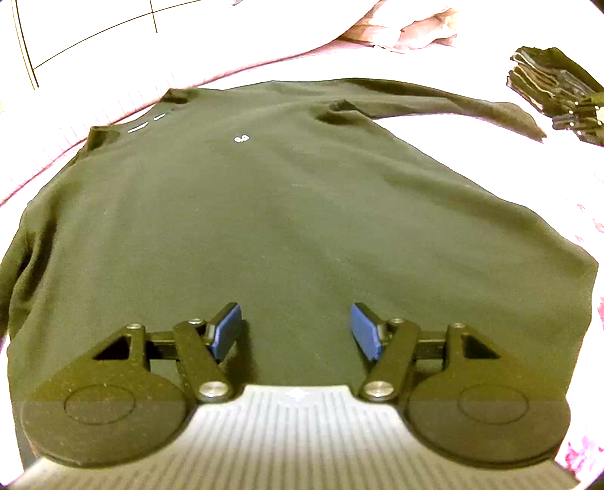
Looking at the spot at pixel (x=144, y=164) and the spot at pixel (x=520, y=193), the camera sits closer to the spot at pixel (x=520, y=193).
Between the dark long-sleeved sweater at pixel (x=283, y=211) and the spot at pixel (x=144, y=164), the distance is 201 millimeters.
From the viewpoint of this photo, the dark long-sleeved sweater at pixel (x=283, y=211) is 230 millimeters away.
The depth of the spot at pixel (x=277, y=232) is 215 millimeters.
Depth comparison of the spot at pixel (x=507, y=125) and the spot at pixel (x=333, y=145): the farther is the spot at pixel (x=507, y=125).
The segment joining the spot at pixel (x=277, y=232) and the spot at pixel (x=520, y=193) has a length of 261 millimeters.
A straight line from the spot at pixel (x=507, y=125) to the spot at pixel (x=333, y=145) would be 324 millimeters long.
